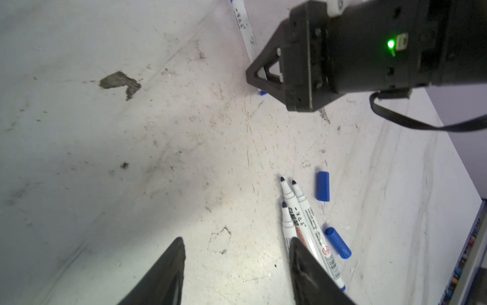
Suppose a check flags an error unless the blue cap @ column 333, row 237 sits right of the gripper from the camera's view. Would the check pass?
Yes.
To make more packing room between the gripper and the slim white marker pen @ column 312, row 218, which direction should the slim white marker pen @ column 312, row 218 be pushed, as seen from the camera, left or right?
Right.
